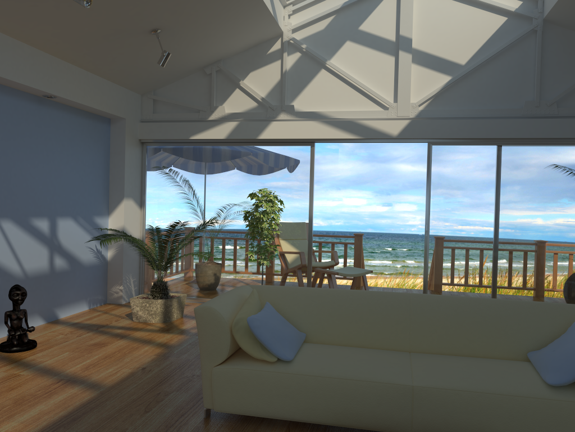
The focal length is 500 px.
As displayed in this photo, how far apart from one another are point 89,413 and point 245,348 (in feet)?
3.26

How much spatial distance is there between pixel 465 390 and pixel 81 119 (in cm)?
466

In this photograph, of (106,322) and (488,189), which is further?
(488,189)

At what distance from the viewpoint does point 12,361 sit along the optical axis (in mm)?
3732

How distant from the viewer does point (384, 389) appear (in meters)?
2.56

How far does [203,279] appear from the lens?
6157 mm

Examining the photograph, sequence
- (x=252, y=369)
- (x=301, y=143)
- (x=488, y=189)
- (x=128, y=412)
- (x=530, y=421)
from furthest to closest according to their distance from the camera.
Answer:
(x=301, y=143) > (x=488, y=189) > (x=128, y=412) > (x=252, y=369) > (x=530, y=421)

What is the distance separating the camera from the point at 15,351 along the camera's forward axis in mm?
3951

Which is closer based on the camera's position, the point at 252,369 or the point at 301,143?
the point at 252,369

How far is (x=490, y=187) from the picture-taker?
17.7 ft

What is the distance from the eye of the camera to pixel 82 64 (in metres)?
4.96

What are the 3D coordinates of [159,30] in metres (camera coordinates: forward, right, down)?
(4.81, -1.23, -1.79)

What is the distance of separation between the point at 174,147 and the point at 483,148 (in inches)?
143

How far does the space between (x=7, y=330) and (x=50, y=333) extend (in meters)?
0.49

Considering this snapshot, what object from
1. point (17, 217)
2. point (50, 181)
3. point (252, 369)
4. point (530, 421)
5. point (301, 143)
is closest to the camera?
point (530, 421)

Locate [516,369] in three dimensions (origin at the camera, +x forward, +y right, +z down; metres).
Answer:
(2.72, 1.25, 0.84)

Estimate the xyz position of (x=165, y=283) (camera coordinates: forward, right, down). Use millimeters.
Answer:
(5205, -1277, 707)

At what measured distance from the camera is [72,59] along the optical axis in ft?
15.7

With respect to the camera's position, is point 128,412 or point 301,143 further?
point 301,143

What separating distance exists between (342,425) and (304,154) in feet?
12.2

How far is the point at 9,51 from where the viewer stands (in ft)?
13.4

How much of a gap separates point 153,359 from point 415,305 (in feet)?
6.77

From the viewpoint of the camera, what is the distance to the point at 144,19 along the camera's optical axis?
4549 mm
